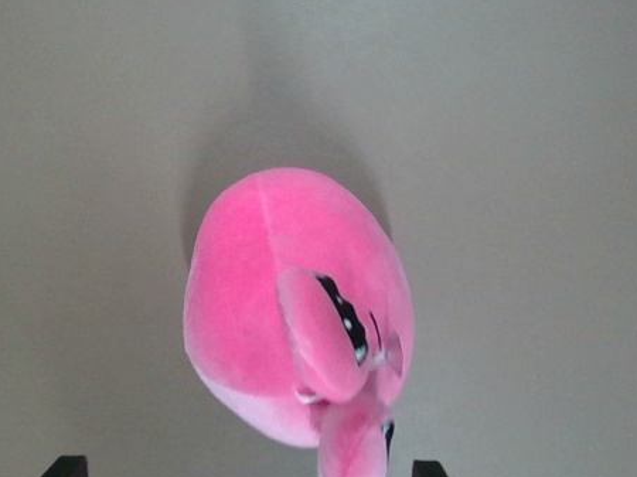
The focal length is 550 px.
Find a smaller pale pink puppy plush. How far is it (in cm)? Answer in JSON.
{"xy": [299, 314], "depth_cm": 23.4}
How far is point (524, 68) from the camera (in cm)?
37.5
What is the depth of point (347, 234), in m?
0.278
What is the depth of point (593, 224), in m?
0.407
